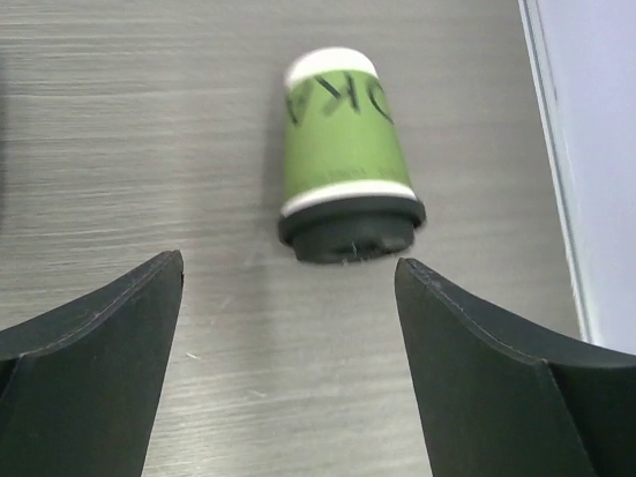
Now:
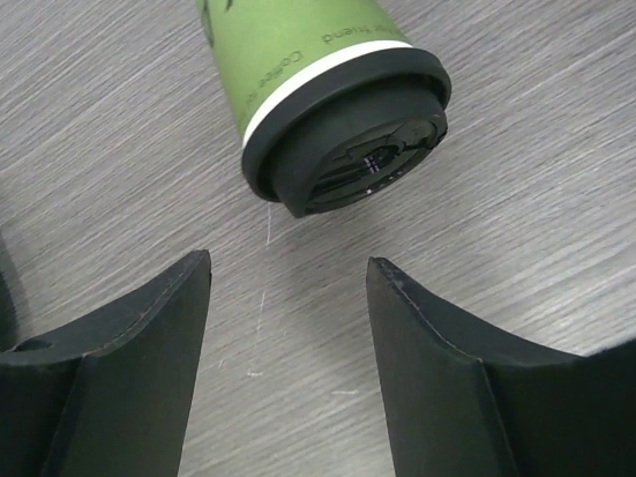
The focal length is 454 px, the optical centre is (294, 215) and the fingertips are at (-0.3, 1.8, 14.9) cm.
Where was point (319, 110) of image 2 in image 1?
[364, 212]
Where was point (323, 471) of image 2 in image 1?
[216, 447]
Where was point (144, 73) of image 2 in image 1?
[206, 94]
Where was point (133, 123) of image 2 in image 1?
[178, 124]
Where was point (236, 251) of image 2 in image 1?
[219, 258]
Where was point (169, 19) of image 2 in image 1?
[243, 67]
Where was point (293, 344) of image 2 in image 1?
[233, 345]
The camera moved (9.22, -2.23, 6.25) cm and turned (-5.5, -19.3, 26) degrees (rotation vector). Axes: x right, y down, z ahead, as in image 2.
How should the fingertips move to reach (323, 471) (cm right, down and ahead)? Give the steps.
In image 1: (216, 447)
Lens distortion: small
Without the rotation = (216, 447) rotated by (5.5, 19.3, -26) degrees = (465, 379)
Disparity in x = 465 - 323 = 142 px
Pixels from centre = 465 - 294 = 171 px
Depth = (focal length * move right - pixels from centre * move ahead) / disparity = (454 * 9.22 - 171 * 6.25) / 142 = (4185.88 - 1068.75) / 142 = 3117.13 / 142 = 22.0 cm
Right of the camera ~ 1.4 cm
Down from the camera ~ 12.6 cm
Offset = (right, down, depth) - fingertips = (1.4, 12.6, 22.0) - (-0.3, 1.8, 14.9) = (1.7, 10.8, 7.1) cm
Between the fingers? no
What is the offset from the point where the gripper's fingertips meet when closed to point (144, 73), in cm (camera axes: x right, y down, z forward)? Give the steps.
In image 1: (206, 94)
Lens distortion: small
Without the rotation = (206, 94) rotated by (5.5, 19.3, -26) degrees = (301, 68)
Disparity in x = 301 - 144 = 157 px
Pixels from centre = 301 - 294 = 7 px
Depth = (focal length * move right - pixels from centre * move ahead) / disparity = (454 * 9.22 - 7 * 6.25) / 157 = (4185.88 - 43.75) / 157 = 4142.13 / 157 = 26.4 cm
Right of the camera = (x - centre x) * depth / focal length = (144 - 294) * 26.4 / 454 = -8.7 cm
Down from the camera = (y - centre y) * depth / focal length = (73 - 215) * 26.4 / 454 = -8.3 cm
Offset = (right, down, depth) - fingertips = (-8.7, -8.3, 26.4) - (-0.3, 1.8, 14.9) = (-8.4, -10.1, 11.5) cm
Between the fingers? no
